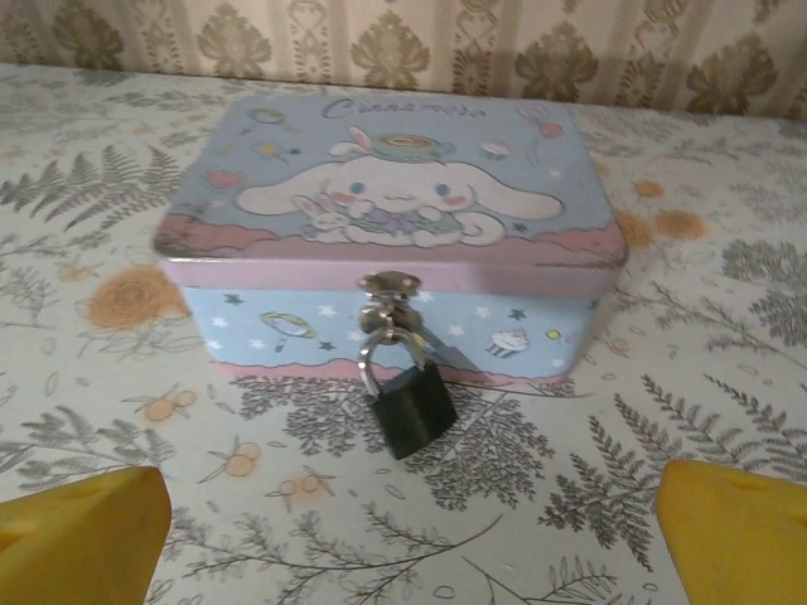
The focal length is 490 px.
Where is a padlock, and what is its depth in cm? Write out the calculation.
Pixel: (412, 409)
Edge pixels: (378, 331), (429, 443)
Apparent size = sqrt((429 - 378)^2 + (443 - 331)^2) = 123 px
True size ≈ 5.0 cm
Depth = focal length * true size / apparent size = 490 * 5.0 / 123 = 19.9 cm
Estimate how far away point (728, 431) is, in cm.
21.0
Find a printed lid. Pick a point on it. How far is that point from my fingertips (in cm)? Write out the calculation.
Where the fingertips would meet: pixel (413, 489), depth ≈ 9.3 cm
Printed lid: pixel (472, 194), depth ≈ 19.9 cm
Ahead = object depth - fingertip depth = 19.9 - 9.3 = 10.6 cm
Right of the fingertips ≈ 2.5 cm
Down from the fingertips ≈ -7.9 cm
Distance = sqrt(ahead^2 + right^2 + down^2) = sqrt(10.6^2 + 2.5^2 + (-7.9)^2) = 13.5 cm
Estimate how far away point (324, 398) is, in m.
0.220
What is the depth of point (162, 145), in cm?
36.7
